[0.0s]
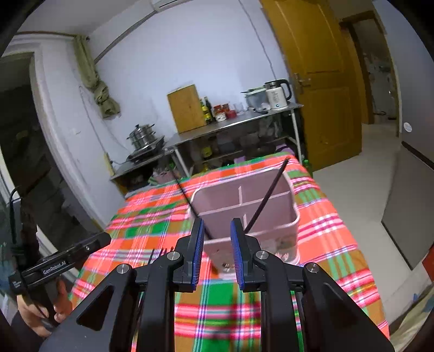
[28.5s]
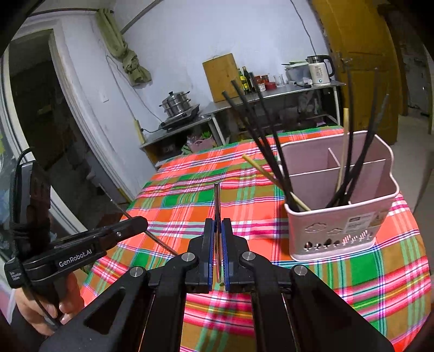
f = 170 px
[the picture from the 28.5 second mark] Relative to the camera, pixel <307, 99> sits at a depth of 1.2m.
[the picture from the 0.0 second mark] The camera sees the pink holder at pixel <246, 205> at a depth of 0.2m.
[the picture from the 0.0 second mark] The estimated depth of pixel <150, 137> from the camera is 1.4m.
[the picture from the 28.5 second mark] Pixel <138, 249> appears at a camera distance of 0.3m.
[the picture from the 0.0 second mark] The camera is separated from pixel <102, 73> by 1.3m.
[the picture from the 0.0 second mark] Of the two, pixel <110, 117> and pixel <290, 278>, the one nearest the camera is pixel <290, 278>.
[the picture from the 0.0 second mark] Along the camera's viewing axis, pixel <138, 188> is 1.5m out.
